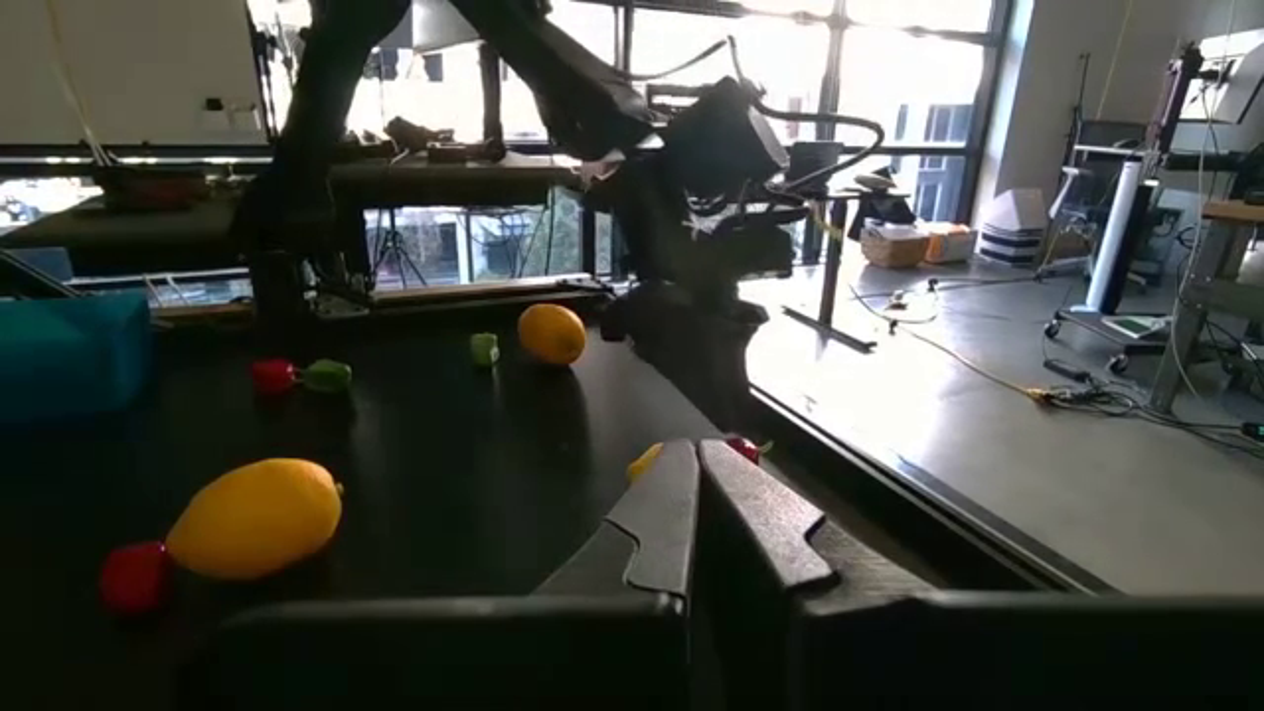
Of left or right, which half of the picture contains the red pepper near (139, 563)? Left
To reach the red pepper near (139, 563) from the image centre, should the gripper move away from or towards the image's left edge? Towards
